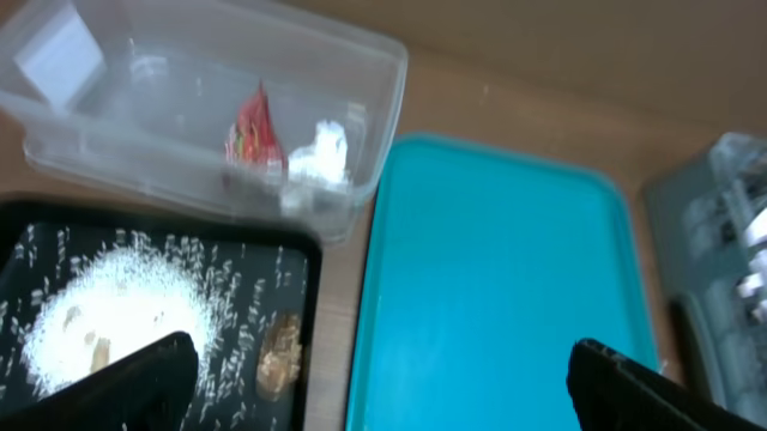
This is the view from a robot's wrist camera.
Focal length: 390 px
**Question:** Actual length of the brown food scrap at (278, 369), please.
Options: 14.2 cm | 6.9 cm
**Answer:** 6.9 cm

**Question:** From the brown food scrap at (278, 369), how far is the shallow black tray at (25, 211)?
Options: 25.2 cm | 12.1 cm
**Answer:** 25.2 cm

**Question:** how wide the brown food scrap at (278, 369) is?
**Answer:** 3.2 cm

**Question:** Find the depth of the teal tray at (501, 275).
Options: 41.1 cm | 86.9 cm
**Answer:** 41.1 cm

